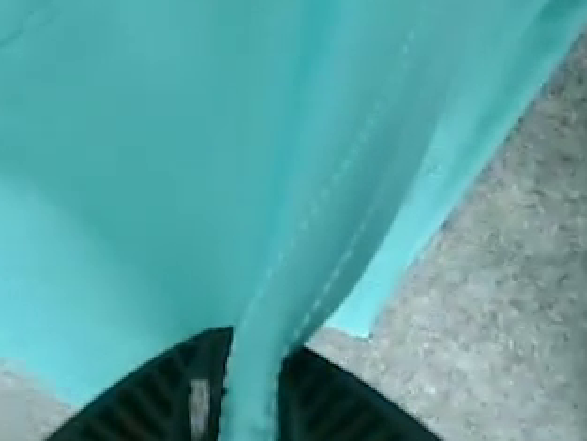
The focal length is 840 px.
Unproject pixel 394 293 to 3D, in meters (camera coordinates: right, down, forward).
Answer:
(0.025, 0.018, 0.205)

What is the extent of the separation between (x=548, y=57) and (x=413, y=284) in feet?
0.203

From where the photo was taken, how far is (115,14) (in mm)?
161

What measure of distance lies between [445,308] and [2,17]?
11.9 cm

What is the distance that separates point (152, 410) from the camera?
11.1cm

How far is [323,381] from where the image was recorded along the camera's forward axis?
0.386 ft

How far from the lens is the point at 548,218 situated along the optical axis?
198 millimetres

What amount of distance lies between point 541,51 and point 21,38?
0.337ft

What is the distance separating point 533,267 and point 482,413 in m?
0.043

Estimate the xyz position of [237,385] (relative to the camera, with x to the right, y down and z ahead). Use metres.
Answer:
(-0.008, 0.024, 0.122)

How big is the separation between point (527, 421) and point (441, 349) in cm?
3.2

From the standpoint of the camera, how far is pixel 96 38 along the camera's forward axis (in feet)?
0.534

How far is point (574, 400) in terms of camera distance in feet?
0.713

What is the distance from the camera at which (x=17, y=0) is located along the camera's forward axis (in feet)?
0.527

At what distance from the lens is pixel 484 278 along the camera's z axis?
20.4 centimetres

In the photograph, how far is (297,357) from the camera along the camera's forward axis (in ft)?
0.411

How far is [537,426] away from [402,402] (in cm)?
3.6

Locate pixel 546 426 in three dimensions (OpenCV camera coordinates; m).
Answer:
(0.066, 0.054, 0.221)

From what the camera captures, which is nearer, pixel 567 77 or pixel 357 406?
pixel 357 406
